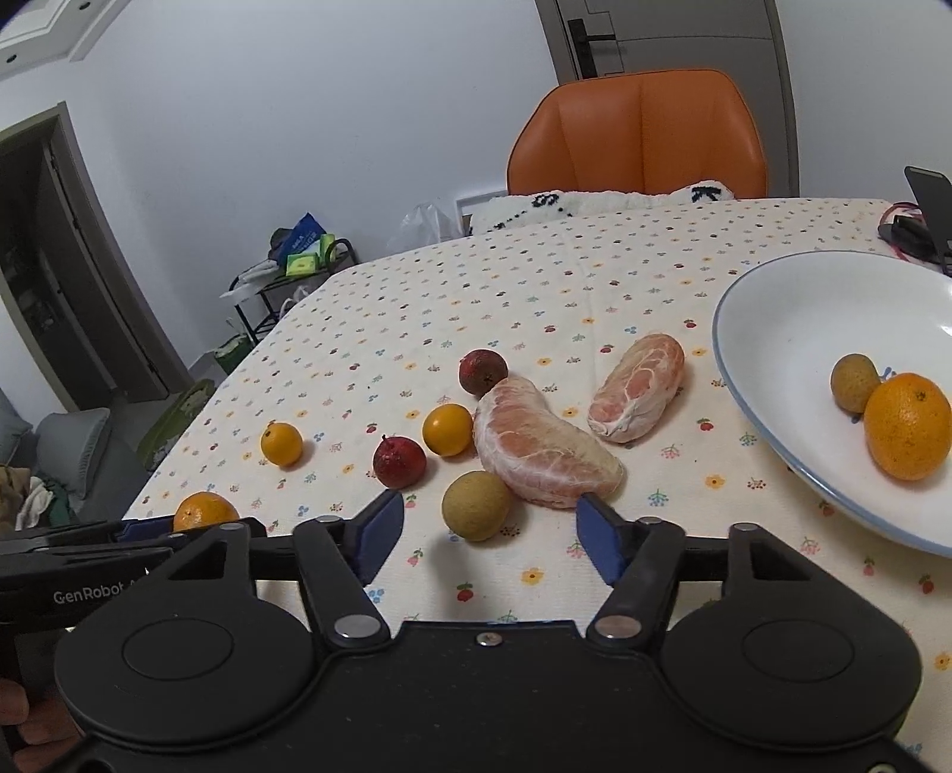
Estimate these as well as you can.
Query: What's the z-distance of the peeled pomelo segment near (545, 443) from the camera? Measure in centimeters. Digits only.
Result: 18.2
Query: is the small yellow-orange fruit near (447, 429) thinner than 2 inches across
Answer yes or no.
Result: Yes
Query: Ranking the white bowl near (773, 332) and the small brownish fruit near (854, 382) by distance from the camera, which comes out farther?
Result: white bowl
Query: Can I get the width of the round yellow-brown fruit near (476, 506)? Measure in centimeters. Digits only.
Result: 2.8
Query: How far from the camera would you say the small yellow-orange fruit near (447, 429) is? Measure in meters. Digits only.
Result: 0.208
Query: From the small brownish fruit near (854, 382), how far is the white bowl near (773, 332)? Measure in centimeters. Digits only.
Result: 5.8
